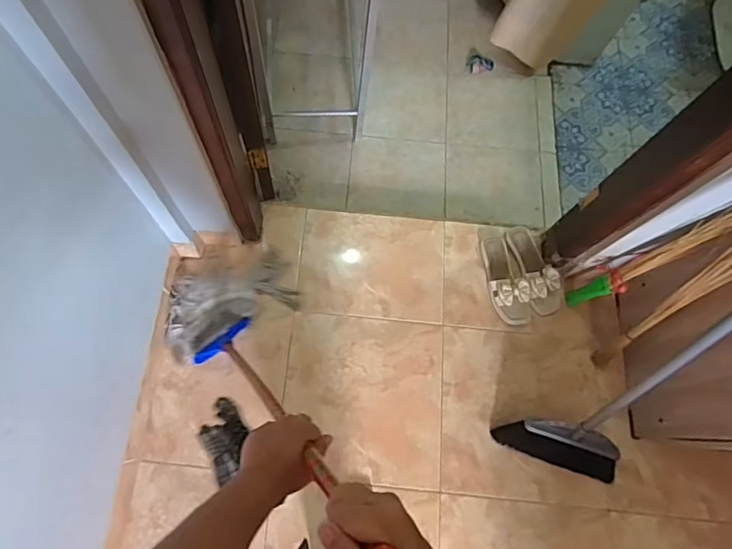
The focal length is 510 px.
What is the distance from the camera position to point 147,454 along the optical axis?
1.241m

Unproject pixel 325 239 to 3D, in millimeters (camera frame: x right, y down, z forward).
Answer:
(-118, -106, 1445)

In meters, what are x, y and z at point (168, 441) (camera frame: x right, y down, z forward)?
(-0.486, 0.402, 1.263)

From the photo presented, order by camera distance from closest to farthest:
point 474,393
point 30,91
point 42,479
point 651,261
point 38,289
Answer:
point 30,91 < point 38,289 < point 42,479 < point 651,261 < point 474,393

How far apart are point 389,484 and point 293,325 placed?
1.471 ft

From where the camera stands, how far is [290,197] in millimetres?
1528

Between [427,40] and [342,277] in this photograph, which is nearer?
[342,277]

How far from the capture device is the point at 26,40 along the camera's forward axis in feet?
1.976

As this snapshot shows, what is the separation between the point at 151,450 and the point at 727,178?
53.21 inches

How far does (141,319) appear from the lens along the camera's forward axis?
1093 mm

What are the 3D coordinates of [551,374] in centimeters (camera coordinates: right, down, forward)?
(48.2, 25.6, 140.6)

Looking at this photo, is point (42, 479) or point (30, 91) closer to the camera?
point (30, 91)

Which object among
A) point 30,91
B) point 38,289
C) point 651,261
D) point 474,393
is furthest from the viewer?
point 474,393

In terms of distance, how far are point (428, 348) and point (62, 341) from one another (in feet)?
2.873

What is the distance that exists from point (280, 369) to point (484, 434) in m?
0.536

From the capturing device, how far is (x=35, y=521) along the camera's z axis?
31.45 inches

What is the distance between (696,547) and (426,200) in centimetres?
108.1

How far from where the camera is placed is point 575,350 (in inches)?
55.91

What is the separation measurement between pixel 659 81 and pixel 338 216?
50.92 inches

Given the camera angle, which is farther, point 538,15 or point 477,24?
point 477,24

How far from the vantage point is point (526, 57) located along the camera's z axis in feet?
5.547

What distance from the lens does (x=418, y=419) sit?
4.375 feet

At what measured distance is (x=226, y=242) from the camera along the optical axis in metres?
1.387
